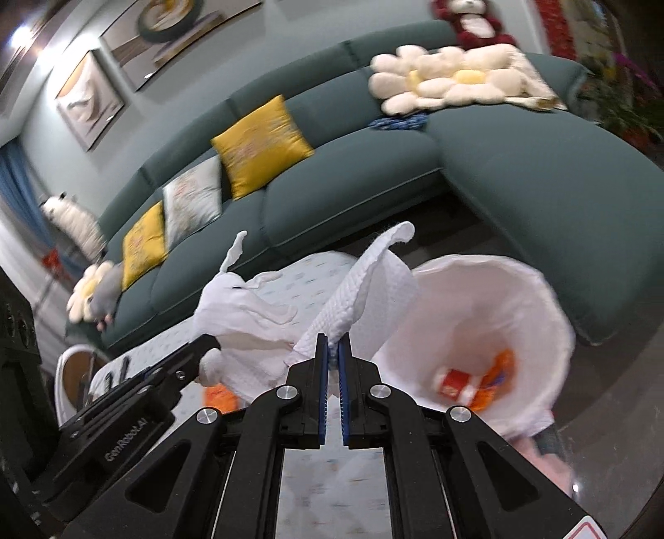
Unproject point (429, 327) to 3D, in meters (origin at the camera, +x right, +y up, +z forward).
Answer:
(0.164, -0.085, 0.416)

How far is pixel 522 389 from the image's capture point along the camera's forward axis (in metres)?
0.286

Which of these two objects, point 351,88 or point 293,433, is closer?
point 293,433

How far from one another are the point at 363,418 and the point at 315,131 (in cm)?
130.4

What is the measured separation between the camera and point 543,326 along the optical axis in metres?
0.252

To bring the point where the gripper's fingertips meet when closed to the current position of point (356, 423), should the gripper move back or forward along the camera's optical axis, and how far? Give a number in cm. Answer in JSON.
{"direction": "back", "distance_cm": 6.0}

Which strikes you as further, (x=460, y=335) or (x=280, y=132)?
(x=280, y=132)

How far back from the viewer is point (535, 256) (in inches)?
16.66

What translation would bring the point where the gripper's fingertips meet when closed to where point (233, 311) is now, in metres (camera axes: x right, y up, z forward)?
(-0.069, 0.014, 0.035)

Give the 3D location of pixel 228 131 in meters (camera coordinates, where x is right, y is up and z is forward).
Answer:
(-0.540, 0.753, 1.081)

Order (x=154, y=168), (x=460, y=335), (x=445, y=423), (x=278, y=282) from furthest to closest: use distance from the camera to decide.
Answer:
(x=154, y=168), (x=278, y=282), (x=460, y=335), (x=445, y=423)

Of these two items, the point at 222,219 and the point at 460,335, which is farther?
the point at 222,219

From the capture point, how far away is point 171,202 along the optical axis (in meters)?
1.128

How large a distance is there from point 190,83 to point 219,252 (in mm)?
1147

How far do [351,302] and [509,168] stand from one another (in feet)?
2.127

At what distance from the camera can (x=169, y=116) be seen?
1105 millimetres

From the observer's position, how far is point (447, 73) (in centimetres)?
85.9

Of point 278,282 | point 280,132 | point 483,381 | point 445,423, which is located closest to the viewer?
point 445,423

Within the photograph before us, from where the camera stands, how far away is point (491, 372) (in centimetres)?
37.7

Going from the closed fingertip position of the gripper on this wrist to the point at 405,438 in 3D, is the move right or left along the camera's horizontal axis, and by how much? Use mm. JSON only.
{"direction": "right", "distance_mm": 18}

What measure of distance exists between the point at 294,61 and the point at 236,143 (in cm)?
59.0

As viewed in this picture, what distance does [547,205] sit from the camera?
1.300 feet

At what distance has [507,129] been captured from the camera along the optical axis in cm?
58.1

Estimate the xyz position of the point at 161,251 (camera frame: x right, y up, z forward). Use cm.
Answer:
(-94.6, 14.9, 117.9)

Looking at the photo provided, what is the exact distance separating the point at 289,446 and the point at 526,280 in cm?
34.6

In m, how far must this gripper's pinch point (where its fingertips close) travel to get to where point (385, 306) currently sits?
0.034

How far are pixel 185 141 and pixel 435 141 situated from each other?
52.20 inches
